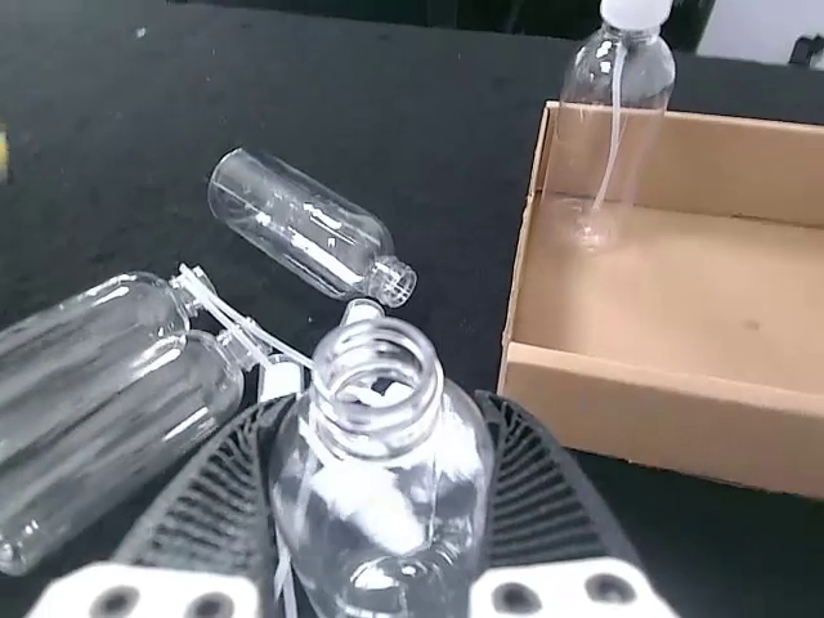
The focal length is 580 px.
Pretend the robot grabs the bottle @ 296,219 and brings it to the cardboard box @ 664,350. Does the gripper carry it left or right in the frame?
right
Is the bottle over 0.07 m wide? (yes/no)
no
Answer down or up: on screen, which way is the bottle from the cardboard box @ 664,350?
up
